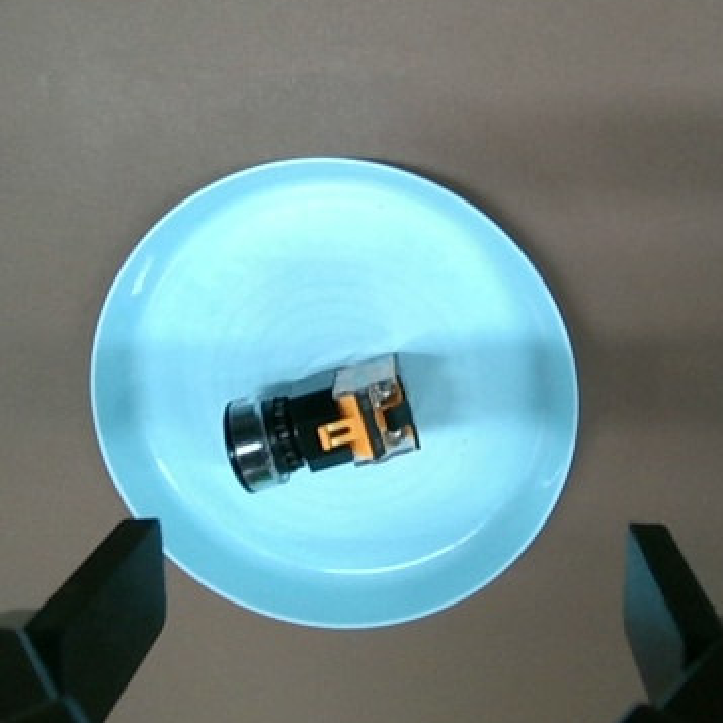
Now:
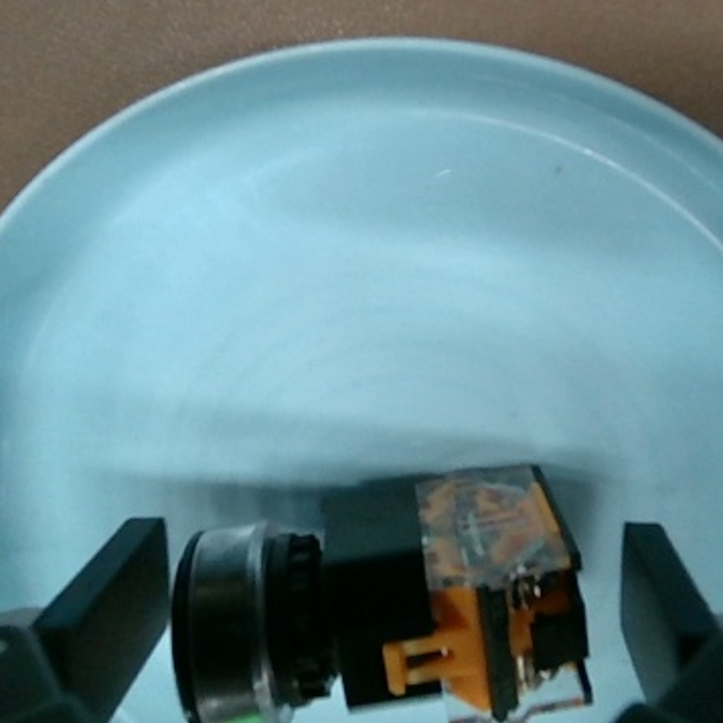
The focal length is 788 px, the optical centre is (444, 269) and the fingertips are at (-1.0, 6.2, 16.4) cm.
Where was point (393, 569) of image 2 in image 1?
[319, 396]
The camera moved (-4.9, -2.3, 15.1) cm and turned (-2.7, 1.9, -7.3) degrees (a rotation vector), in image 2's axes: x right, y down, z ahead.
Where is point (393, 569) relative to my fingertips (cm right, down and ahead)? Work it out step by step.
Match in image 1: (319, 396)
Lens distortion: small
Without the rotation = (319, 396) rotated by (2.7, -1.9, 7.3) degrees = (280, 340)
Parallax in y = 340 - 569 = -229 px
Pixels from centre = 340 - 269 = 71 px
Depth = (focal length × move down - pixels from centre × move ahead) / parallax = (788 × (-2.3) - 71 × 15.1) / (-229) = (-1812.4 - 1072.1) / (-229) = -2884.5 / (-229) = 12.6 cm
Right of the camera = (x - centre x) × depth / focal length = (393 - 444) × 12.6 / 788 = -0.8 cm
Down from the camera = (y - centre y) × depth / focal length = (569 - 269) × 12.6 / 788 = 4.8 cm
Offset = (right, down, depth) - fingertips = (-0.8, 4.8, 12.6) - (-1.0, 6.2, 16.4) = (0.2, -1.4, -3.8) cm
Between the fingers? maybe
